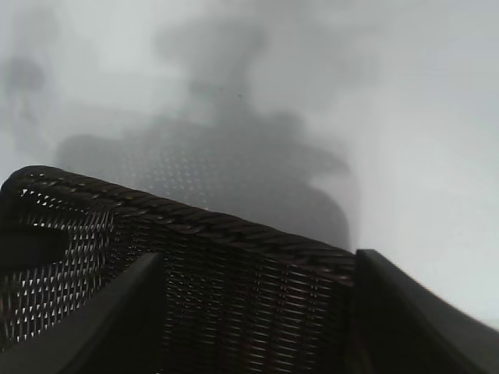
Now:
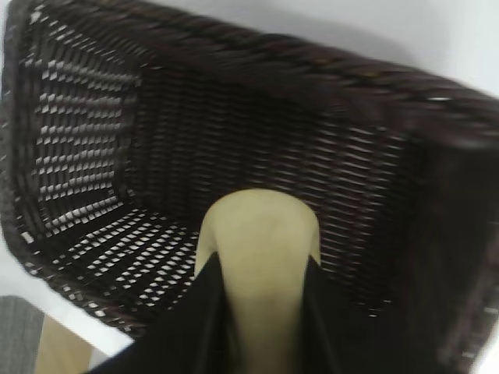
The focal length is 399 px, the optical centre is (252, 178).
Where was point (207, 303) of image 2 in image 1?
on the gripper
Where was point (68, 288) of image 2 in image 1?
out of view
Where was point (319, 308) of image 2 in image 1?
on the gripper
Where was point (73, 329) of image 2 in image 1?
out of view
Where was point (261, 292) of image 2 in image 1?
out of view
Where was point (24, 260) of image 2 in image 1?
out of view
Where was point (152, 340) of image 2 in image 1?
on the gripper
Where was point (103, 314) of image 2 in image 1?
out of view
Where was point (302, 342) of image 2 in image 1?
on the gripper
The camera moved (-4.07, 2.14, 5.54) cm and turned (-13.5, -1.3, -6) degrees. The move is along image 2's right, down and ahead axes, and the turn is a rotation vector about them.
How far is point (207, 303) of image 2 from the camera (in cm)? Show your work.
In image 1: it moves with the camera, so can't triangulate
Depth by eye: about 8.7 cm
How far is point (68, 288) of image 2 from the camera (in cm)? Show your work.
In image 1: out of view, so can't triangulate
Depth by eye: about 27.7 cm
